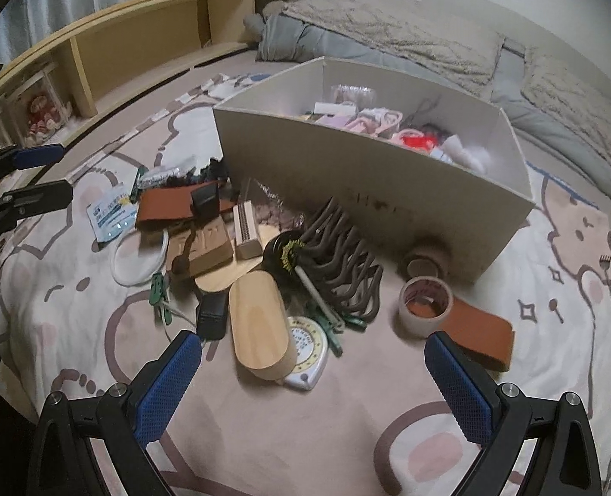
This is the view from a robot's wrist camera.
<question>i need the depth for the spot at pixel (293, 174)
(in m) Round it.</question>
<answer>Close to 0.25 m.</answer>
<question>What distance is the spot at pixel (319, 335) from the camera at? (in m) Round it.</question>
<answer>The depth is 0.19 m.</answer>
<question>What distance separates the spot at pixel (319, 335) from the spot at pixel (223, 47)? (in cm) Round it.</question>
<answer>Estimated: 108 cm.</answer>
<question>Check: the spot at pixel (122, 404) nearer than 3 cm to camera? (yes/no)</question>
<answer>no</answer>
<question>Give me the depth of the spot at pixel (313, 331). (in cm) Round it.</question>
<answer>Looks like 19 cm.</answer>
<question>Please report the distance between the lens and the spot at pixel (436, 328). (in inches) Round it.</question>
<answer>7 in, roughly.</answer>
